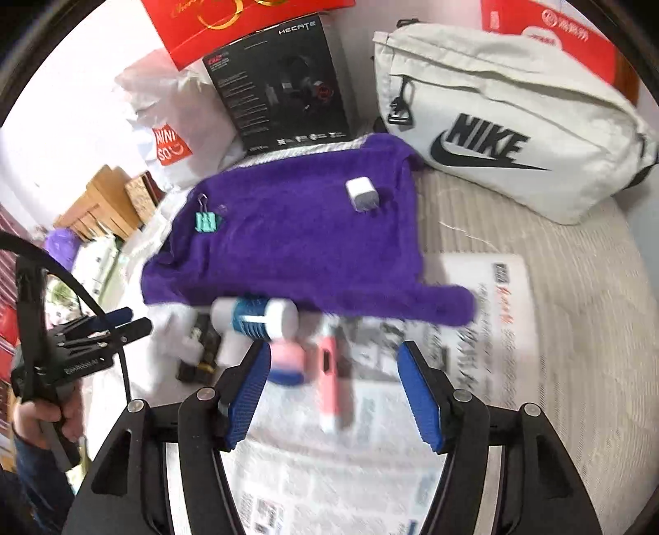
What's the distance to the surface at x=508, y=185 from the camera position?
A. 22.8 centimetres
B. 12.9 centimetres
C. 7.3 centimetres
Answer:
A
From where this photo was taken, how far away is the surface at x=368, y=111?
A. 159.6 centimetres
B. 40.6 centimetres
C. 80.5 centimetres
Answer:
B
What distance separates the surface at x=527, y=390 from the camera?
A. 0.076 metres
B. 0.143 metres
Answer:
B
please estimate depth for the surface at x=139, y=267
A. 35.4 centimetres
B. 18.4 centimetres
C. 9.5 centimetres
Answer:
A
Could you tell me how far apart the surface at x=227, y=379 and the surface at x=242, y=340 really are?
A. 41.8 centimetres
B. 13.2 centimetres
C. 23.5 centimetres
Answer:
B
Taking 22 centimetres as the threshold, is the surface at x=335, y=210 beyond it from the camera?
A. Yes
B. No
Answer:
A
